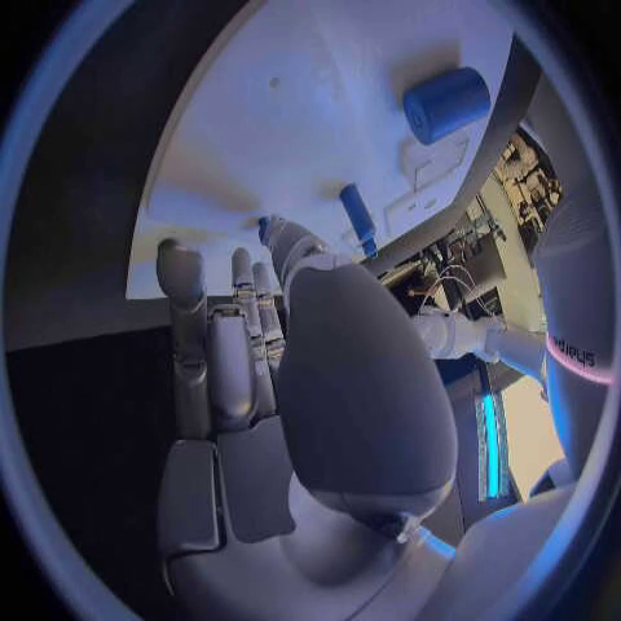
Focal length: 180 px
Comparing how far the point at (x=409, y=146) and the point at (x=335, y=228) are from the camera, the farther is the point at (x=335, y=228).
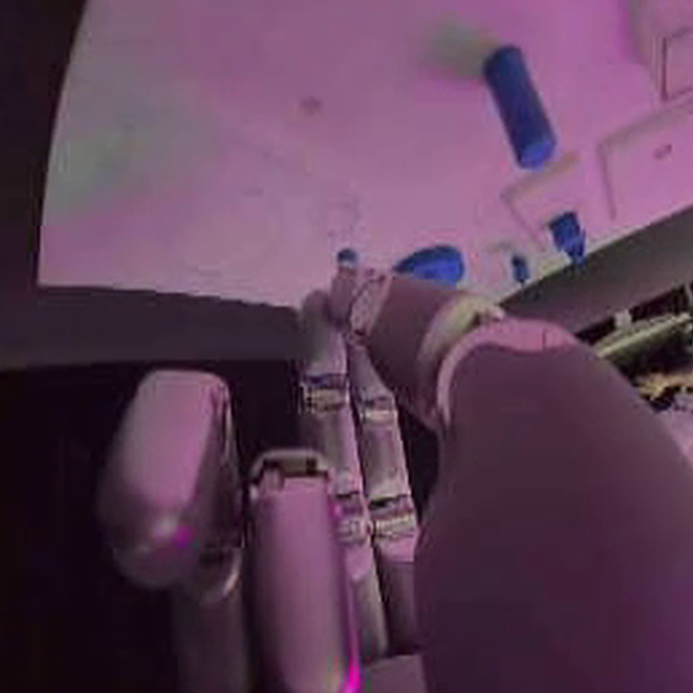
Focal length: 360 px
Comparing how far the point at (x=261, y=84) and the point at (x=138, y=334) are from the camera, the farther is the point at (x=138, y=334).
